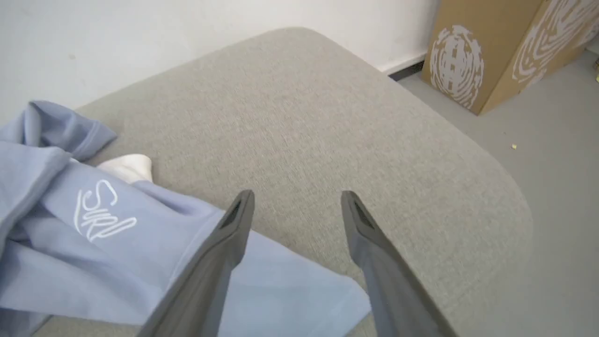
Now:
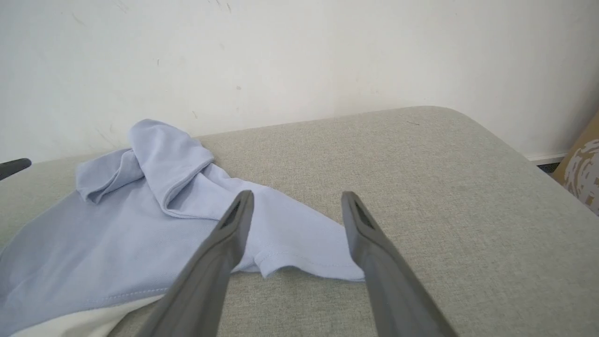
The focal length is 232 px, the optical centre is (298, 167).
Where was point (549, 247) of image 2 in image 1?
[346, 125]
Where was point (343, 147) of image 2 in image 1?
[186, 90]
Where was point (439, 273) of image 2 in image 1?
[252, 173]
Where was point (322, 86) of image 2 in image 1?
[172, 33]
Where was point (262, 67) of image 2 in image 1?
[92, 27]
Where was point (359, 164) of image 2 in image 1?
[197, 102]
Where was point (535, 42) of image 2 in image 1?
out of view
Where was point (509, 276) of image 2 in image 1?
[308, 157]
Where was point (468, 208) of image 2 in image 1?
[286, 113]
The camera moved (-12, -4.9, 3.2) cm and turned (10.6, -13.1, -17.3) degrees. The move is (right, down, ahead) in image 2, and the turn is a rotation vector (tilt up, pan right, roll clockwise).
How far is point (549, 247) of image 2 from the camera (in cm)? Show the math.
Same point in image 1: (346, 125)
Lens distortion: too large to triangulate
Depth ≈ 20.1 cm
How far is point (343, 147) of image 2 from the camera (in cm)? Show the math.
Same point in image 1: (186, 90)
Lens distortion: small
Without the rotation = (186, 90) rotated by (-10.6, 13.1, 17.3) degrees = (267, 120)
Disparity in x = 267 - 343 = -76 px
Pixels from centre = 267 - 298 = -31 px
Depth = (focal length × move right - pixels from centre × move ahead) / disparity = (232 × (-12) - (-31) × 3.2) / (-76) = (-2784 - (-99.2)) / (-76) = -2684.8 / (-76) = 35.3 cm
